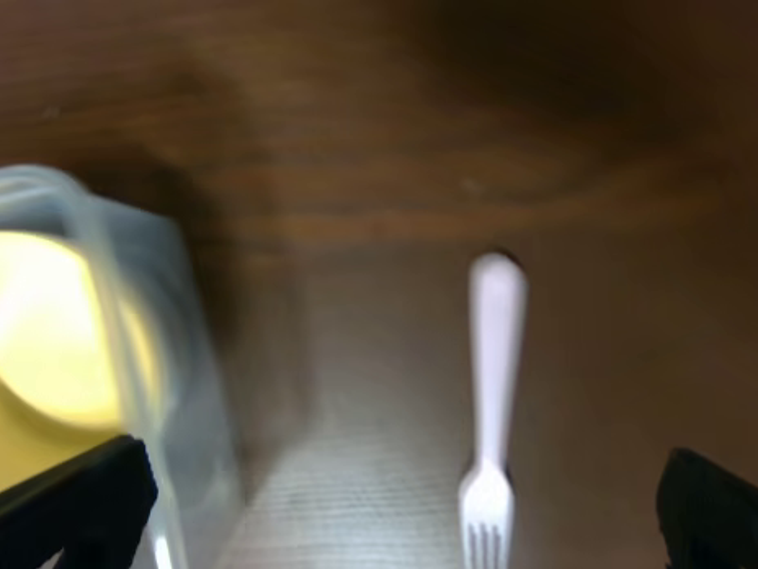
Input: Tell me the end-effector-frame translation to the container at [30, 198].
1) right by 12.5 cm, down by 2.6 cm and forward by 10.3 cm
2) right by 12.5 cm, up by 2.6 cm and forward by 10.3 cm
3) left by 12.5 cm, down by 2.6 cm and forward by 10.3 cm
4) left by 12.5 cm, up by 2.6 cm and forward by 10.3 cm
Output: 4) left by 12.5 cm, up by 2.6 cm and forward by 10.3 cm
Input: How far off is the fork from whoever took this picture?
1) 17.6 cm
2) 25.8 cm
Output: 2) 25.8 cm
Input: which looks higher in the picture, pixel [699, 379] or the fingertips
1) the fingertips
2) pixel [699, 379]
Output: 2) pixel [699, 379]
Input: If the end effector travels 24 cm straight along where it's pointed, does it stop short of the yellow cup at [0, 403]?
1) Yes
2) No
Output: 2) No
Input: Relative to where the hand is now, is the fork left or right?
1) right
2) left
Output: 1) right
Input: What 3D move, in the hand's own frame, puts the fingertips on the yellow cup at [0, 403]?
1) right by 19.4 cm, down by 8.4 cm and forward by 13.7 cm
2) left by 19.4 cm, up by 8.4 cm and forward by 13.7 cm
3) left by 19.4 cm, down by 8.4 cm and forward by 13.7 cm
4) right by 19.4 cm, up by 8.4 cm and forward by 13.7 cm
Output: 3) left by 19.4 cm, down by 8.4 cm and forward by 13.7 cm
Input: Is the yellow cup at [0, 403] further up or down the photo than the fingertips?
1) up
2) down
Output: 1) up
